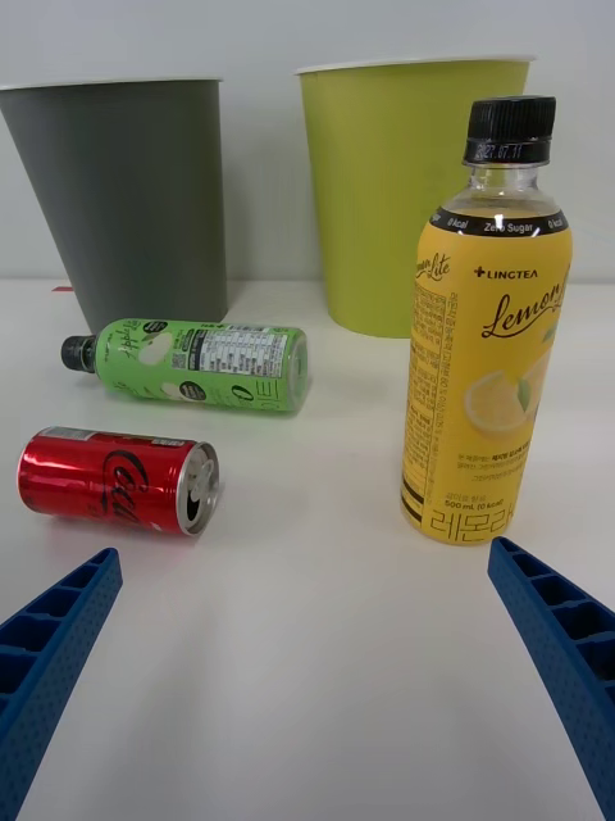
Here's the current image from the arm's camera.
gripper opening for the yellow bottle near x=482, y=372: 2.4 in.
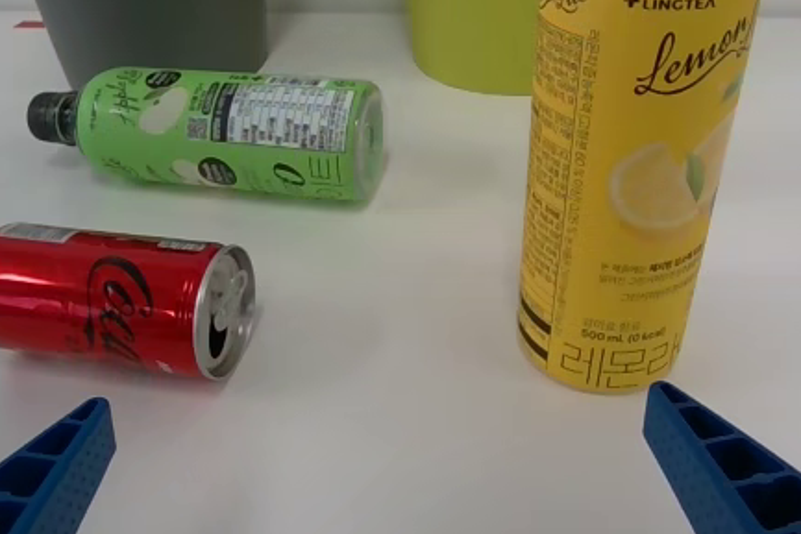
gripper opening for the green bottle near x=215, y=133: 2.5 in.
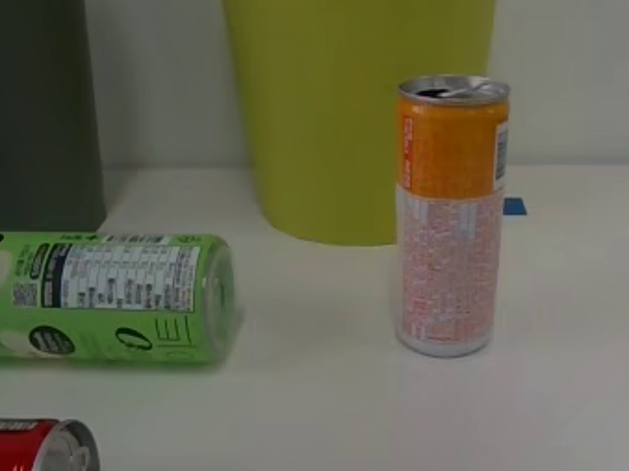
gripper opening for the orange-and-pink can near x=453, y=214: 2.0 in.
